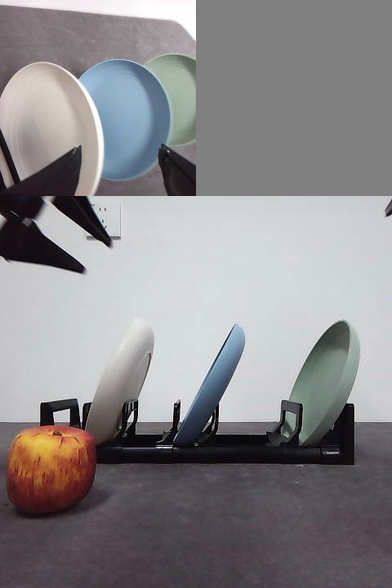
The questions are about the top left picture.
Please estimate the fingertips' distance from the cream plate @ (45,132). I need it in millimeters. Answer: Approx. 196 millimeters
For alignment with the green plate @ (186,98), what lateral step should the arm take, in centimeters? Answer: 14 centimeters right
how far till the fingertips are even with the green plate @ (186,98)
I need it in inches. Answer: Approx. 13 inches
